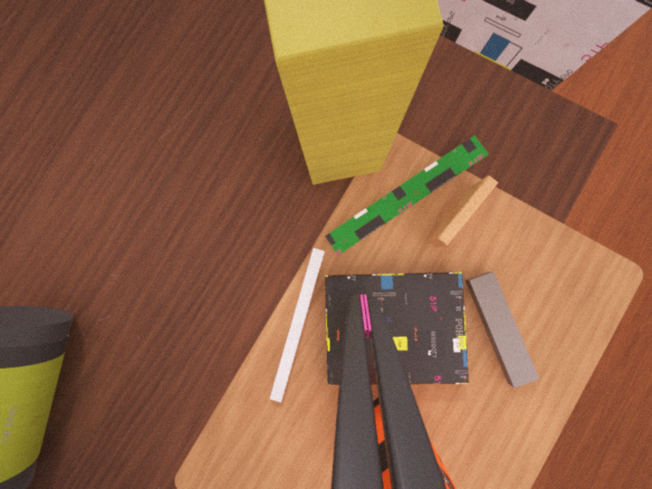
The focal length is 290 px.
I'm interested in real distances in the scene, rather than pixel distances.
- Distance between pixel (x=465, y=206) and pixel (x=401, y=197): 0.05m
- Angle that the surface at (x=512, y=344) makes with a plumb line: 90 degrees
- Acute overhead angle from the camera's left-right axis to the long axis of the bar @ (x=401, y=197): 34 degrees
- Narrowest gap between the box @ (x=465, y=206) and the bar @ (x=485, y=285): 0.04m
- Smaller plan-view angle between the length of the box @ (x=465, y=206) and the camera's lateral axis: 50 degrees
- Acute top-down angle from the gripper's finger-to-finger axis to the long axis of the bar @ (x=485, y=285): 67 degrees
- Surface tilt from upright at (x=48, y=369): 3 degrees
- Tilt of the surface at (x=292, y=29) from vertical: 90 degrees
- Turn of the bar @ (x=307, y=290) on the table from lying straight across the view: 74 degrees
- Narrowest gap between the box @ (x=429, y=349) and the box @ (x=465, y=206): 0.02m
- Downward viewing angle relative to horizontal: 85 degrees
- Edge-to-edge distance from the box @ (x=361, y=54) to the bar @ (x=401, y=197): 0.02m
